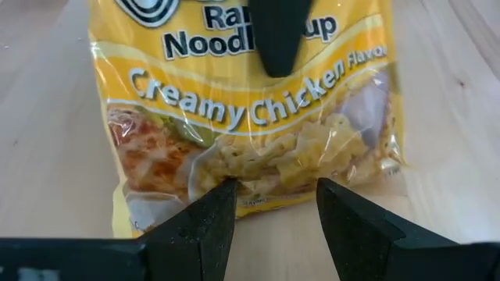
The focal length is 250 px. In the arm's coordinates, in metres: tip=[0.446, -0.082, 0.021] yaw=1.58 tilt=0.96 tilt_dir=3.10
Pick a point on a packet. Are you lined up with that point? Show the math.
Packet: at (208, 121)
Where the gripper would land if it went straight down: (275, 187)
Error right in the image ≈ -0.028 m
Error up in the image ≈ 0.015 m
Image right, in the arm's axes = (cos(yaw), sin(yaw)) = (cos(1.58), sin(1.58)) = (-0.009, 1.000)
Image up, in the arm's axes = (-sin(yaw), cos(yaw)) = (-1.000, -0.009)
Move = error right × image right + error up × image up = -0.028 × (-0.009, 1.000) + 0.015 × (-1.000, -0.009) = (-0.015, -0.028) m
Goal = tip + move = (0.446, -0.082) + (-0.015, -0.028) = (0.431, -0.110) m
Distance to move = √((-0.015)² + (-0.028)²) = 0.032 m
Lined up (within 0.02 m)? 0.032 ≥ 0.02, so no
